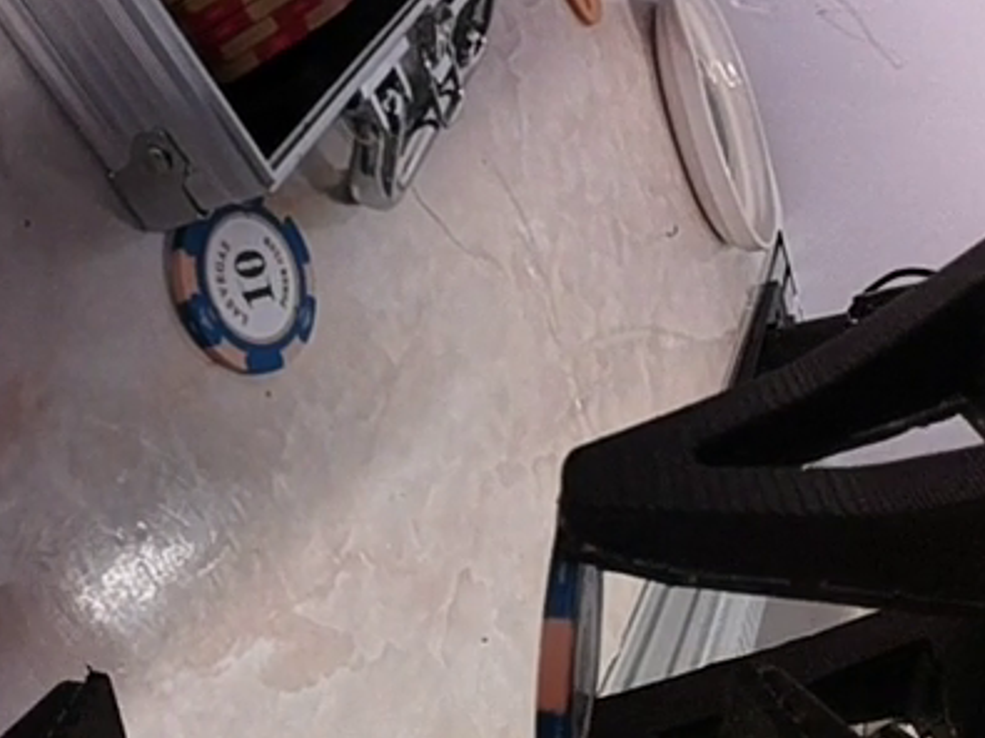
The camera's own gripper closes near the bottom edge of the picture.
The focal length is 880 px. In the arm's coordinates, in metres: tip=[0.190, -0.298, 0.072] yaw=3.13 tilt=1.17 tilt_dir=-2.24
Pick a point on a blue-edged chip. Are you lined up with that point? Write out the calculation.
Blue-edged chip: at (243, 263)
Going straight down, the gripper lands at: (420, 727)
Offset right in the image ≈ 0.029 m (measured in the arm's xy plane; from this camera angle, the point appears left of the landing spot)
Offset up in the image ≈ 0.084 m
Image right, in the arm's axes = (cos(yaw), sin(yaw)) = (cos(3.13), sin(3.13)) = (-1.000, 0.012)
Image up, in the arm's axes = (-sin(yaw), cos(yaw)) = (-0.012, -1.000)
Move = offset right × image right + offset up × image up = 0.029 × (-1.000, 0.012) + 0.084 × (-0.012, -1.000) = (-0.030, -0.084) m
Goal = tip + move = (0.190, -0.298) + (-0.030, -0.084) = (0.160, -0.382) m
Length of the move = √((-0.030)² + (-0.084)²) = 0.089 m
Lined up (within 0.02 m)? 0.089 ≥ 0.02, so no
